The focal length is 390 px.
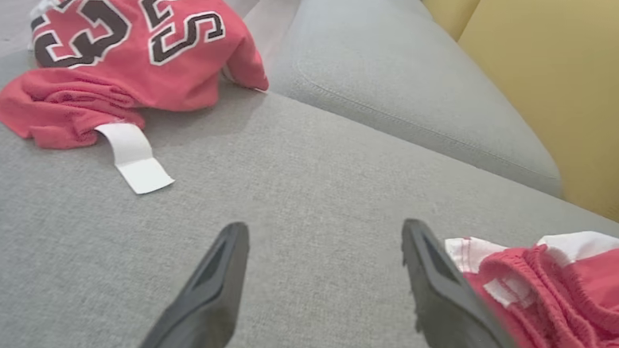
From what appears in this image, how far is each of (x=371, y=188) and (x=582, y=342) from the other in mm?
179

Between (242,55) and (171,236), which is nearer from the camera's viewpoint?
(171,236)

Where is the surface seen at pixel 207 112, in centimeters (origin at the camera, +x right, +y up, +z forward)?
(-8.9, 5.3, 34.5)

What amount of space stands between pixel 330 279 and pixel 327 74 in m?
0.466

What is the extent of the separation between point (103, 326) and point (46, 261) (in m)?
0.046

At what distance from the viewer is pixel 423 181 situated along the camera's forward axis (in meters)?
0.371

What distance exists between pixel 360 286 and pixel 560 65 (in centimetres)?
91.8

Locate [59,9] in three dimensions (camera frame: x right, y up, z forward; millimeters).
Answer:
(-181, 119, 289)

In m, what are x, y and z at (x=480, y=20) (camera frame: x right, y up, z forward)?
(0.629, 0.563, 1.427)

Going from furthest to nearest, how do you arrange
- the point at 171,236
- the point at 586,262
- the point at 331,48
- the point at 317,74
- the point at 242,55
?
the point at 331,48
the point at 317,74
the point at 242,55
the point at 586,262
the point at 171,236

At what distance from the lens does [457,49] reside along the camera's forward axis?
1.181m

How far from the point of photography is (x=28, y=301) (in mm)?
169

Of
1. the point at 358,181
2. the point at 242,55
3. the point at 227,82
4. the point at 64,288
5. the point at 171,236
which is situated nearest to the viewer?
the point at 64,288

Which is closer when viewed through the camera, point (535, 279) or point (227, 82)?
point (535, 279)

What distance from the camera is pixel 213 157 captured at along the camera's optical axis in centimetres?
29.0

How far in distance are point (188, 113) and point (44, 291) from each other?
190mm

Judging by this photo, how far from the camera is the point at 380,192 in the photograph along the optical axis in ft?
1.063

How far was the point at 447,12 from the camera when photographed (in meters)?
1.762

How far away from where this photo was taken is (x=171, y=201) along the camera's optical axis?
241 millimetres

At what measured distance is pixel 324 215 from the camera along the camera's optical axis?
275mm

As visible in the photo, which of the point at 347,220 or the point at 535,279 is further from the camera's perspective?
the point at 347,220

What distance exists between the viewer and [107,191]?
23.3 cm

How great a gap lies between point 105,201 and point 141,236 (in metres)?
0.035
